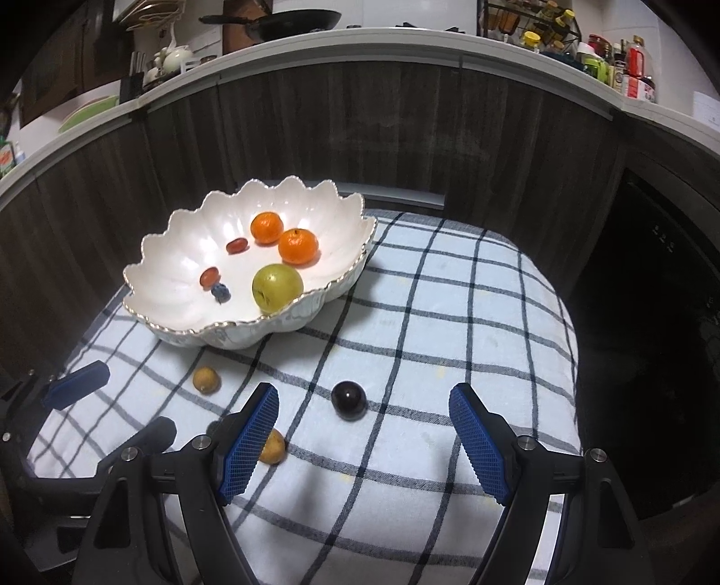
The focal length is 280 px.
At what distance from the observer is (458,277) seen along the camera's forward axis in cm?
30.5

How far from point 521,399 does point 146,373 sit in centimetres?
34.9

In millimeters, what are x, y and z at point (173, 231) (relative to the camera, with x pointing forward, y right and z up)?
(298, -254, 106)

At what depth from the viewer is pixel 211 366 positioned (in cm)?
22.5

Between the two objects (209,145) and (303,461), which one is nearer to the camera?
(303,461)

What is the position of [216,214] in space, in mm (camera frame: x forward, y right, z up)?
(342, -211, 138)

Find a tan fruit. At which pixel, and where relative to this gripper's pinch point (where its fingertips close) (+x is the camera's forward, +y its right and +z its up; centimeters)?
(206, 380), offset (7.0, -13.1, -2.2)

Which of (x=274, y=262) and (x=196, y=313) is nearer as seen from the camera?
(x=196, y=313)

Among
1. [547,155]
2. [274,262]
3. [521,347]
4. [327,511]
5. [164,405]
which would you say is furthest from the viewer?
[547,155]

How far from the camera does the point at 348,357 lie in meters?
0.237

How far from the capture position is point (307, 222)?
0.355 metres

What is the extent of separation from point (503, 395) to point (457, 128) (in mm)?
526

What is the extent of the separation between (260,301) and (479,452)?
21.8 cm

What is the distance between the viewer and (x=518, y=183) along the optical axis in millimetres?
504

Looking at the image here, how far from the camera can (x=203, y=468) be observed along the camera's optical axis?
6.1 cm

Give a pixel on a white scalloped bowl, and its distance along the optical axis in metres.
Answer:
(149, 251), 0.261 metres

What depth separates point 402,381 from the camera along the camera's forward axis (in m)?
0.219

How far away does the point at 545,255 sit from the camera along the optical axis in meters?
0.600

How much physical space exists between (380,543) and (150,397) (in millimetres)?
231
